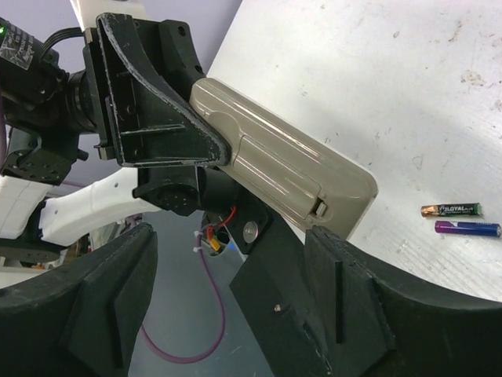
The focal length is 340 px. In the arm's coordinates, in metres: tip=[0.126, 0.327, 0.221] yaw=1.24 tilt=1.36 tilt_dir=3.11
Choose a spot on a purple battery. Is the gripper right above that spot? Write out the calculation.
Purple battery: at (444, 227)
Going straight down, the gripper lands at: (446, 264)
Offset right in the image ≈ 0.007 m
Offset up in the image ≈ 0.028 m
Image right, in the arm's axes = (cos(yaw), sin(yaw)) = (cos(1.24), sin(1.24)) = (0.325, 0.946)
Image up, in the arm's axes = (-sin(yaw), cos(yaw)) = (-0.946, 0.325)
Move = offset right × image right + offset up × image up = 0.007 × (0.325, 0.946) + 0.028 × (-0.946, 0.325) = (-0.024, 0.016) m
Goal = tip + move = (0.126, 0.327) + (-0.024, 0.016) = (0.102, 0.343) m
Length of the move = √((-0.024)² + 0.016²) = 0.029 m
Lined up (within 0.02 m)? 0.029 ≥ 0.02, so no
